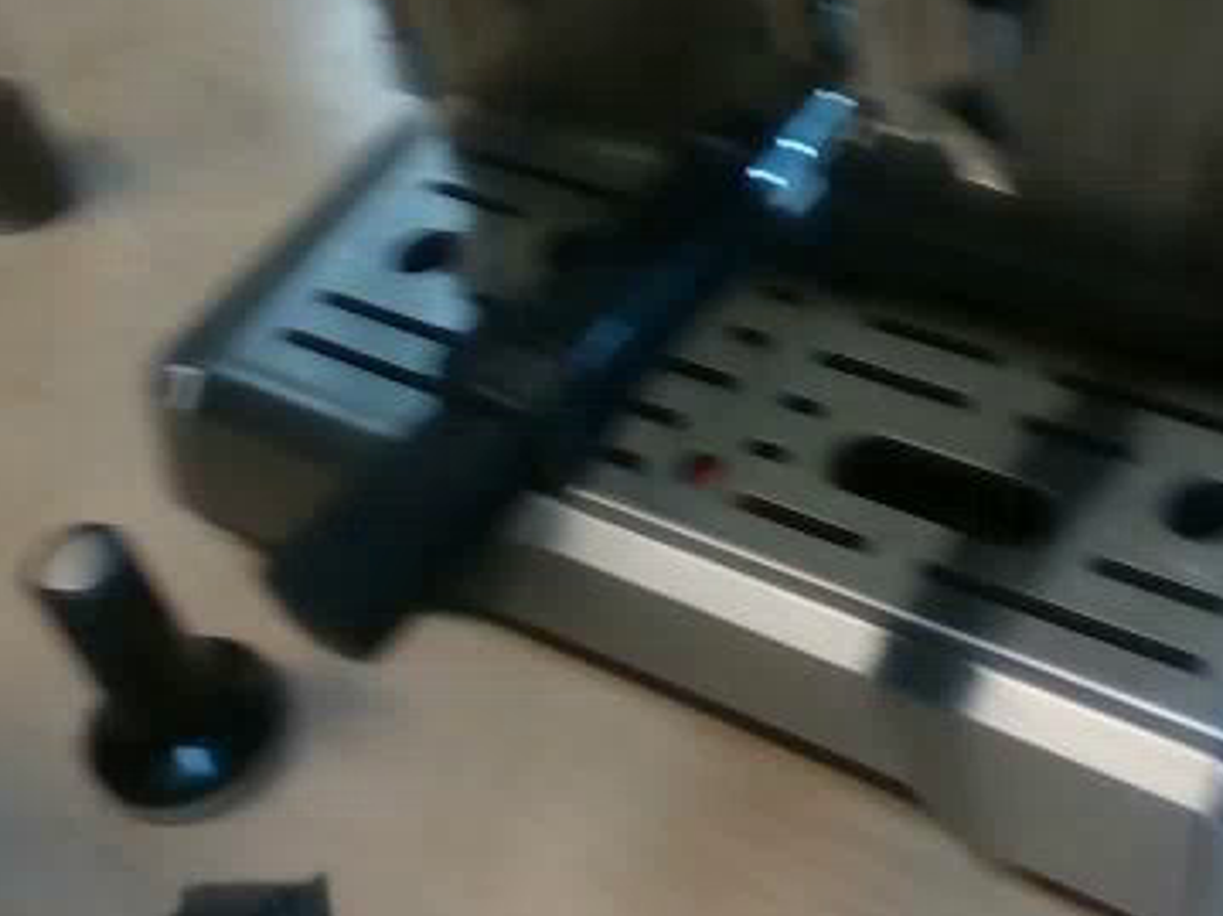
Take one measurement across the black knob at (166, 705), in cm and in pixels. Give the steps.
Actual size ≈ 7.3 cm
Edges: (27, 567), (242, 781)
Apparent size = √((242 - 27)² + (781 - 567)²) = 303 px
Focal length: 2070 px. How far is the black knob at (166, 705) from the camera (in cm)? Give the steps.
Depth = focal length × actual size / apparent size = 2070 × 7.3 / 303 = 49.9 cm
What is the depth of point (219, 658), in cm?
52.2
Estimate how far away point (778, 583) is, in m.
0.45
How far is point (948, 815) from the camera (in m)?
0.45
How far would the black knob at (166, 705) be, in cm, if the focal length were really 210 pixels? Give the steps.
Depth = focal length × actual size / apparent size = 210 × 7.3 / 303 = 5.1 cm
